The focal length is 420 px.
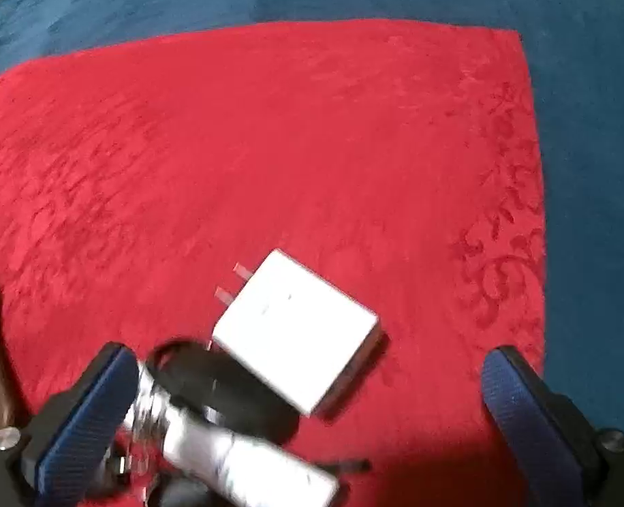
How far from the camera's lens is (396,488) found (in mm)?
130

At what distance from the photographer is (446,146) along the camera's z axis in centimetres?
17.4

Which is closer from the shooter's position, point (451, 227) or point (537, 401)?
point (537, 401)

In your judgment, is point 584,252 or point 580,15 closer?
point 584,252

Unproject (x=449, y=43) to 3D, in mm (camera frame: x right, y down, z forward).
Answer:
(75, -112, 197)

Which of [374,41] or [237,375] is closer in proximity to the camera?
[237,375]

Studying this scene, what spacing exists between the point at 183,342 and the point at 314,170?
0.091 meters

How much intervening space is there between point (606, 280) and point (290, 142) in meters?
0.152

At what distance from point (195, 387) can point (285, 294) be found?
0.153ft

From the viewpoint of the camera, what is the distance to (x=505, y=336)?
141 millimetres

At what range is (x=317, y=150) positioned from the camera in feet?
0.605

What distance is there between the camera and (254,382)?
14.4 centimetres

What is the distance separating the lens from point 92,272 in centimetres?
18.1

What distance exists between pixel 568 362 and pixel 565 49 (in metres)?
0.170

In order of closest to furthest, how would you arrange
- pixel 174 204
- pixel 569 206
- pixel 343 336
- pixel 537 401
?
1. pixel 537 401
2. pixel 343 336
3. pixel 569 206
4. pixel 174 204

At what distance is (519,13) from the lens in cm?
19.9

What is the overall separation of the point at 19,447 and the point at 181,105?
0.621ft

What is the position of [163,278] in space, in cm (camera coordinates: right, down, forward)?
(-6.5, 1.1, 17.5)

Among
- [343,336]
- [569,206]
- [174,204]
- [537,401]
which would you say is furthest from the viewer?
[174,204]

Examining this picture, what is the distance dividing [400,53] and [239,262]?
5.33 inches

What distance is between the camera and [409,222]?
0.165 metres

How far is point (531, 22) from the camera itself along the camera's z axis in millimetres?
196

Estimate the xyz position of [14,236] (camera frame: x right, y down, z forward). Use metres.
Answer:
(-0.171, -0.008, 0.198)
